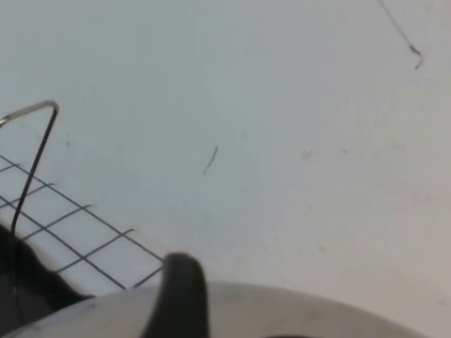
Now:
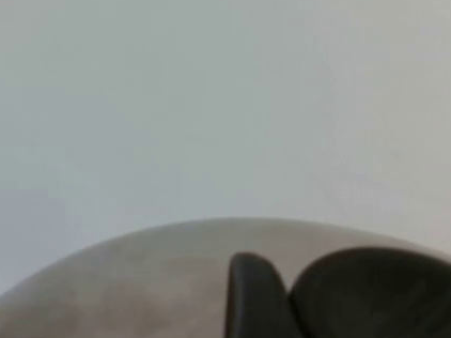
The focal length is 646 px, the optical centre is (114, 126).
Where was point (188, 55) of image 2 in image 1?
out of view
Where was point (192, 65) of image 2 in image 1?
out of view
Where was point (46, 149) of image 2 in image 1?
out of view
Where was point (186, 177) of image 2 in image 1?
out of view
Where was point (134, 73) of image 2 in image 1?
out of view
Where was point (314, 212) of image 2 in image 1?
out of view
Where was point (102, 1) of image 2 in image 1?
out of view
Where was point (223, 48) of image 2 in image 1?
out of view
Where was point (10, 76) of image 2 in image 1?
out of view
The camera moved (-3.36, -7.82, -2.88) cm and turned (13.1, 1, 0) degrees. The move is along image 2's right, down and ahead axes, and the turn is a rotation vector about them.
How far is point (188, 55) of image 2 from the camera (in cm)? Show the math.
Same point in image 1: out of view, so can't triangulate
Depth by eye ≈ 41.6 cm
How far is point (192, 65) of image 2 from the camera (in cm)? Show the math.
Same point in image 1: out of view, so can't triangulate
Depth by eye ≈ 41.5 cm
